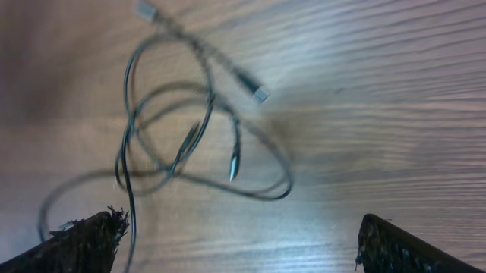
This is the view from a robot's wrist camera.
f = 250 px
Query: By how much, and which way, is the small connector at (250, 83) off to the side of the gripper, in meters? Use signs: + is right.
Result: 0.010
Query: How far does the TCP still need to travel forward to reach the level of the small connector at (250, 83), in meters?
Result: 0.205
